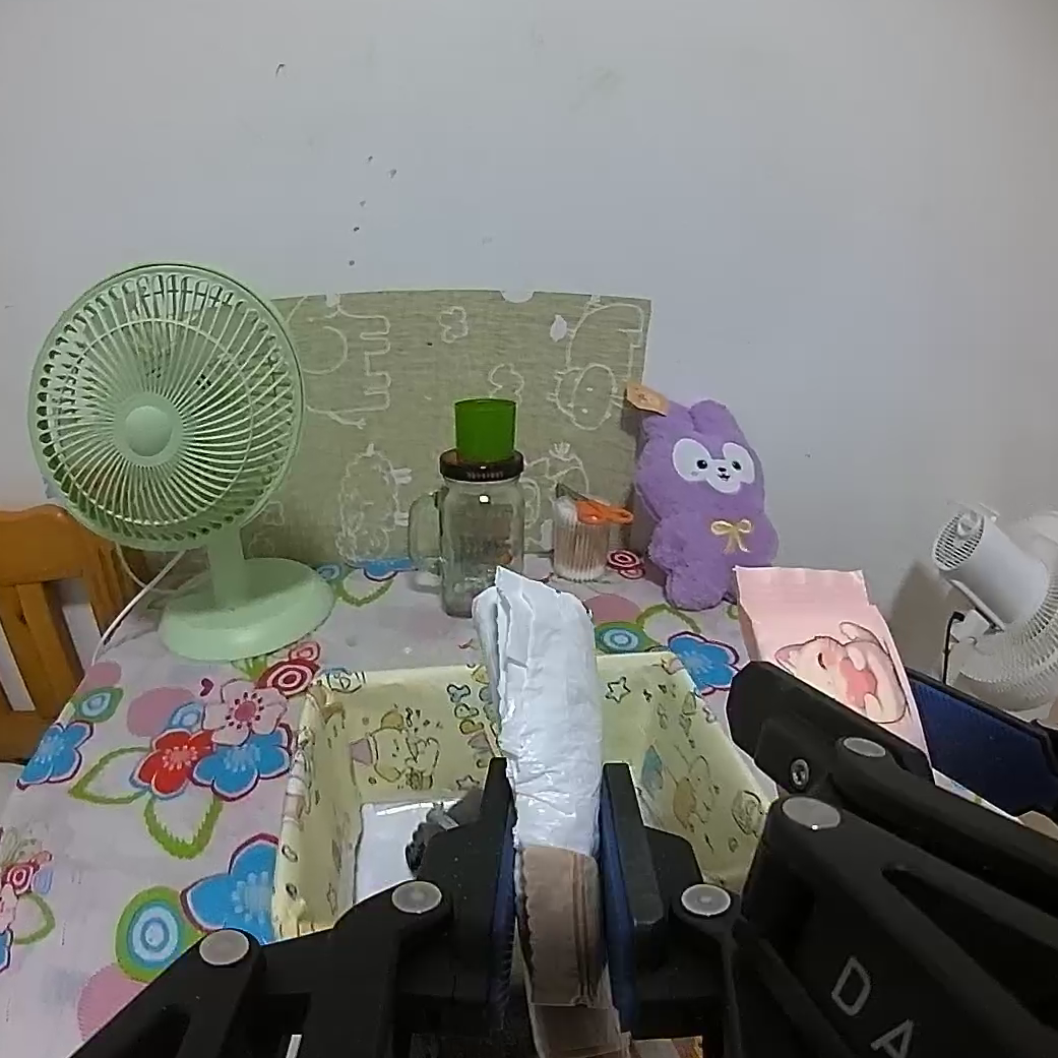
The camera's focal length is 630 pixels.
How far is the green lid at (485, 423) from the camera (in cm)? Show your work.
True size ≈ 5.4 cm
Edge pixels: (485, 398), (485, 463)
Apparent size = 463 − 398 = 65 px
Depth = focal length × true size / apparent size = 630 × 5.4 / 65 = 52.3 cm
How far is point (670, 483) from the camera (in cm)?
58.4
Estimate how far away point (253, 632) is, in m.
0.485
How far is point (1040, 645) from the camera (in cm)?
60.7
